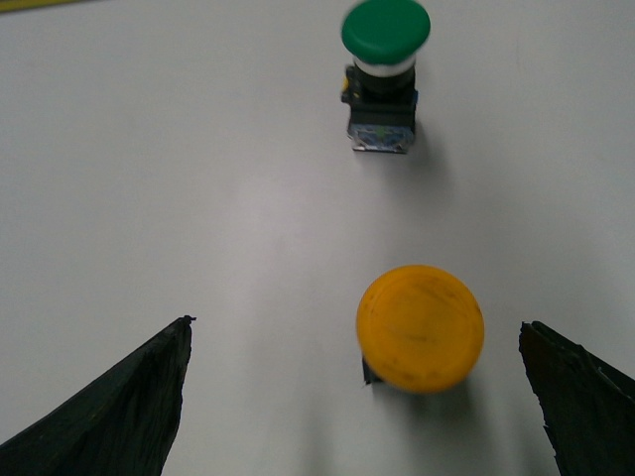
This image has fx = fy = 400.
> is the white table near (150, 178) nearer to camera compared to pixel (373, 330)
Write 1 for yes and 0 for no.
0
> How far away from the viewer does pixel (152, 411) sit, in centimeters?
8.1 centimeters
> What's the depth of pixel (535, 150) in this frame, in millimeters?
224 millimeters
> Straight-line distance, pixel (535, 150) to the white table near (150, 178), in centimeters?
23.0 centimeters
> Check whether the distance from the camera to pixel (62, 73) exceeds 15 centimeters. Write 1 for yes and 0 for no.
1
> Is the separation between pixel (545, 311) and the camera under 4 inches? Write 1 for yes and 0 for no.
0
